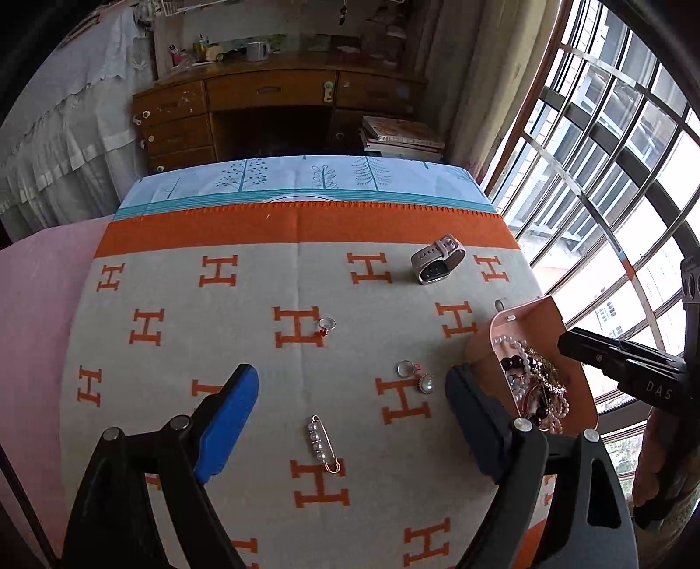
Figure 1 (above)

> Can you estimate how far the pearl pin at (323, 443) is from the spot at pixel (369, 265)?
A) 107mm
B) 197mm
B
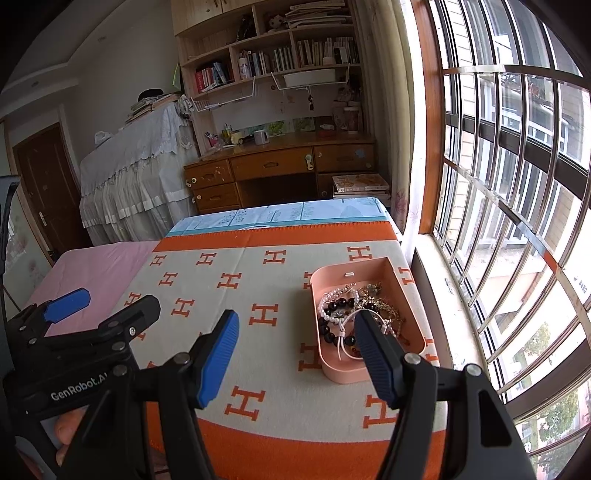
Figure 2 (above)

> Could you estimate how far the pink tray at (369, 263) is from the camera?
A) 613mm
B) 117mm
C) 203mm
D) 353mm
D
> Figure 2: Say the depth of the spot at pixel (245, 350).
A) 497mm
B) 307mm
B
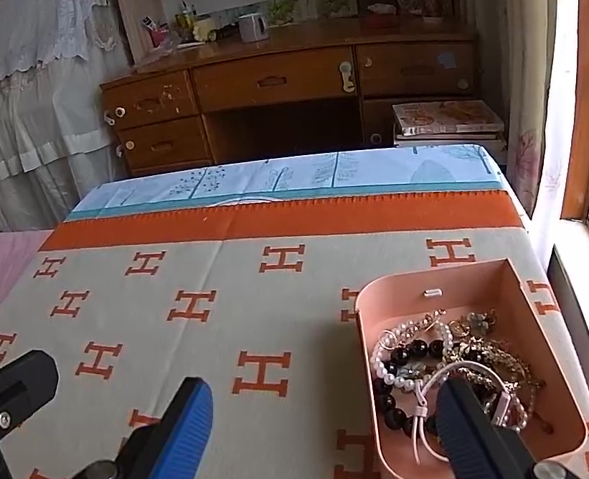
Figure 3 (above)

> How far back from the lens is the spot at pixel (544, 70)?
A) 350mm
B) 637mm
B
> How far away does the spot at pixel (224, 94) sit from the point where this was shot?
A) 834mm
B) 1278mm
B
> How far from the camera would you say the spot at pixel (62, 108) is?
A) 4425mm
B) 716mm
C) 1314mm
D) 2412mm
C
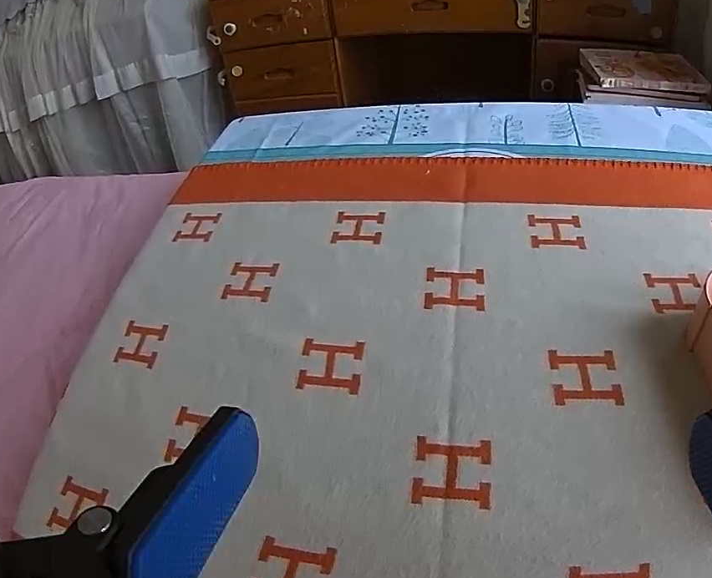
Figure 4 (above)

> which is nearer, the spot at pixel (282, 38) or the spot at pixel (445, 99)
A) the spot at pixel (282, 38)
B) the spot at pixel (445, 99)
A
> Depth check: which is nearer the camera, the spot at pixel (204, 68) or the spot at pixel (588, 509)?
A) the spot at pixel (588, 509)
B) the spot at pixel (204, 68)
A
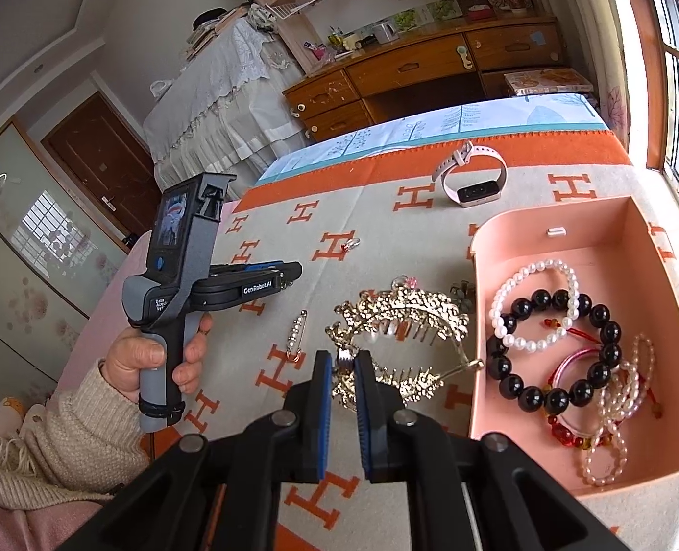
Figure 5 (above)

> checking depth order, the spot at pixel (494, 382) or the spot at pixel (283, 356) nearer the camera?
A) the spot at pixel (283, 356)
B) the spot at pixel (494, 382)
B
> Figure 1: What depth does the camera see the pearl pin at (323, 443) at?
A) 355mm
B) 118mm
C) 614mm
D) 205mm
D
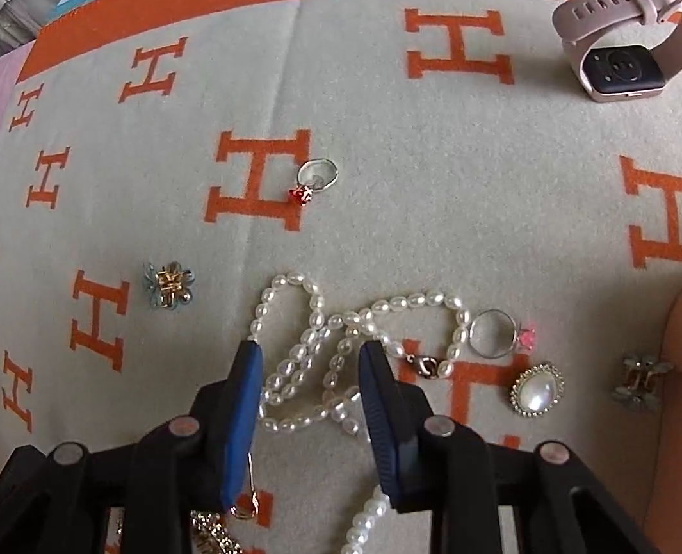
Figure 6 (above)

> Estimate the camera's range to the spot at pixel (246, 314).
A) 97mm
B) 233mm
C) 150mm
C
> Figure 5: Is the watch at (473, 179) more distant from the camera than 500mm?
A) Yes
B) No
B
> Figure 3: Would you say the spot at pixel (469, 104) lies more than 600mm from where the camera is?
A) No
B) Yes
B
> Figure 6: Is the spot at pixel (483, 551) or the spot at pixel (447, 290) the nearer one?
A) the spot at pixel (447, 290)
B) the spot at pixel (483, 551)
B
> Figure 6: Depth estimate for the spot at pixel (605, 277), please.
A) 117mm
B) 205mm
A
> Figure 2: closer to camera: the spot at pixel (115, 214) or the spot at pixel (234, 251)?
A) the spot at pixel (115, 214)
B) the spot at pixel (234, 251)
B
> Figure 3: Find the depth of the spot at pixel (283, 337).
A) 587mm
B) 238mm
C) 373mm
C
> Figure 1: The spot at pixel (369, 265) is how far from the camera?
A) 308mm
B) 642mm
A
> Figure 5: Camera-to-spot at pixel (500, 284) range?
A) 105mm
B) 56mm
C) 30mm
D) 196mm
D
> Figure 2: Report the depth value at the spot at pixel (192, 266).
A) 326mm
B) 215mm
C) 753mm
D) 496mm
D
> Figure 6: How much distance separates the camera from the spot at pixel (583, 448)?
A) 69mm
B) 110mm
B
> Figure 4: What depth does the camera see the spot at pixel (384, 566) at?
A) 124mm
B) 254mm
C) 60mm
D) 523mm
B
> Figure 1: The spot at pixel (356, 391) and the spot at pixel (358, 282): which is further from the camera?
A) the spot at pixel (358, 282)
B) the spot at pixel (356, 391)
A
